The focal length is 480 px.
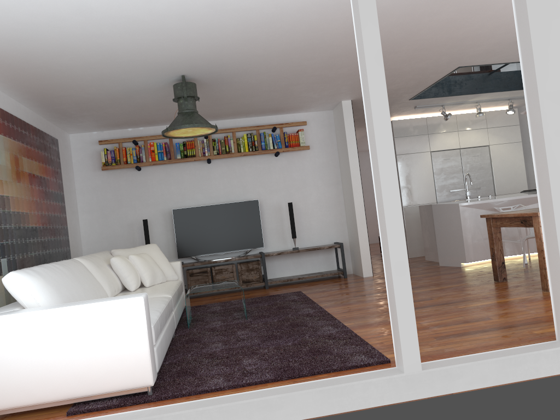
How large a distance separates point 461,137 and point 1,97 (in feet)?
23.5

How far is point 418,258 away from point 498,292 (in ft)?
11.8

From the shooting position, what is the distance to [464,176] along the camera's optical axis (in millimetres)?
8678

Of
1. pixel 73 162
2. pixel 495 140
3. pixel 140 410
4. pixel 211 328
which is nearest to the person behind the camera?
pixel 140 410

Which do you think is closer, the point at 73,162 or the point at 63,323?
the point at 63,323

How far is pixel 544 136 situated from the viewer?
7.85 feet

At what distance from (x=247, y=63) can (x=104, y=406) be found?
3.31 m

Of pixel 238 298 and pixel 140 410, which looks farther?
pixel 238 298

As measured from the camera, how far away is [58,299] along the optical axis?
3115mm

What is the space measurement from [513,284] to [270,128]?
3.86 m

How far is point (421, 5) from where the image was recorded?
12.6 feet

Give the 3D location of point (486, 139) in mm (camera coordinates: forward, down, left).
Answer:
(8742, -1277, -3721)

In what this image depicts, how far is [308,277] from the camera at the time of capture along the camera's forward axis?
22.7 feet

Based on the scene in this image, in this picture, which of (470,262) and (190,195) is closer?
(470,262)

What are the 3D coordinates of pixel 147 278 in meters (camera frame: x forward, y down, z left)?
(5.03, 0.71, 1.37)

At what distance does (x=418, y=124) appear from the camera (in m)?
8.59

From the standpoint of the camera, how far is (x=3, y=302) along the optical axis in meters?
4.20

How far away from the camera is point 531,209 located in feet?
16.8

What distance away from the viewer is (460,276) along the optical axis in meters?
5.84

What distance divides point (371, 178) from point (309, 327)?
31.4ft

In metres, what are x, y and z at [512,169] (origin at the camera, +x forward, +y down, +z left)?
(8.79, -0.73, -4.22)

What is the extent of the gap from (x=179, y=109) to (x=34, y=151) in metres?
1.80

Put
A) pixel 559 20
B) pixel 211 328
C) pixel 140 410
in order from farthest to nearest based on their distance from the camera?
pixel 211 328, pixel 559 20, pixel 140 410
